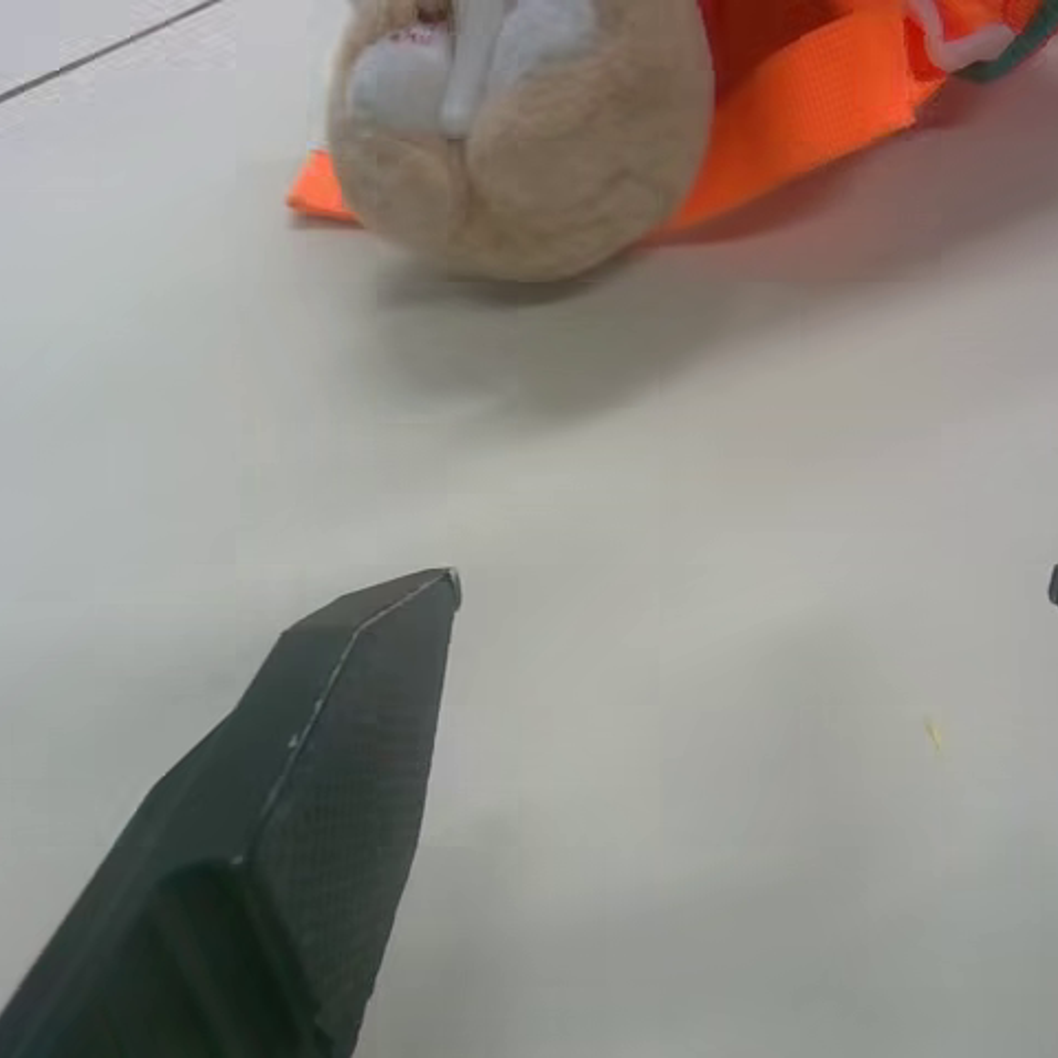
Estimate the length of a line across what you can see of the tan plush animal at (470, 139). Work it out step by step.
Physical span ≈ 6.9 cm
Opposite edges: (329, 139), (706, 139)
Span in the image = 706 − 329 = 377 px
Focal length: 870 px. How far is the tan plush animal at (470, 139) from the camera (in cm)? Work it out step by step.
Depth = focal length × physical span ÷ span in the image = 870 × 6.9 ÷ 377 = 15.9 cm
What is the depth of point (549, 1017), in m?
0.11
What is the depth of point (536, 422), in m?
0.18
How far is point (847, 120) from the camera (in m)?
0.18
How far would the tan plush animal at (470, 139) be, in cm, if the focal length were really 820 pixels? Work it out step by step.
Depth = focal length × physical span ÷ span in the image = 820 × 6.9 ÷ 377 = 15.0 cm
